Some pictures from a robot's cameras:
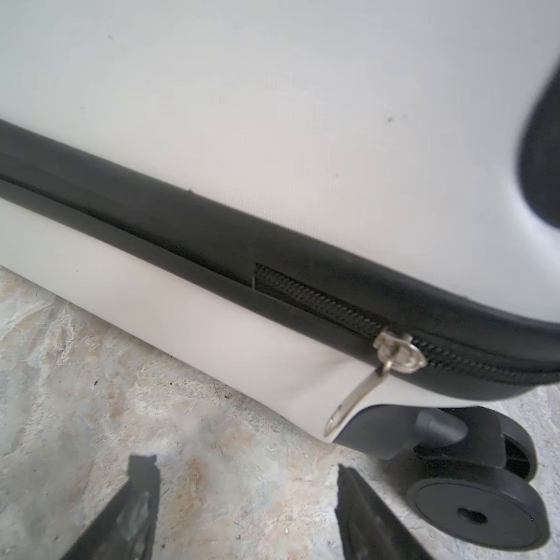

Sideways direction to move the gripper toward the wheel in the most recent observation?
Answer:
right
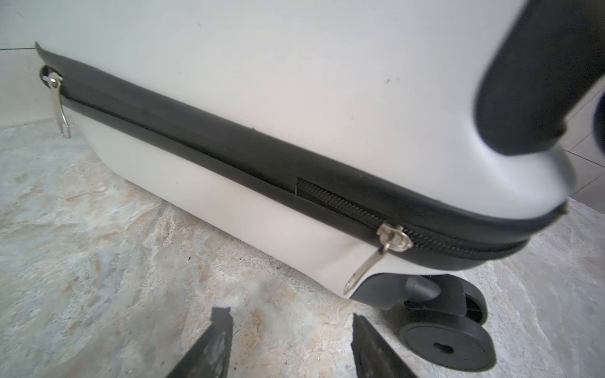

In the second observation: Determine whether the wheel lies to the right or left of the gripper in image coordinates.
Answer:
right
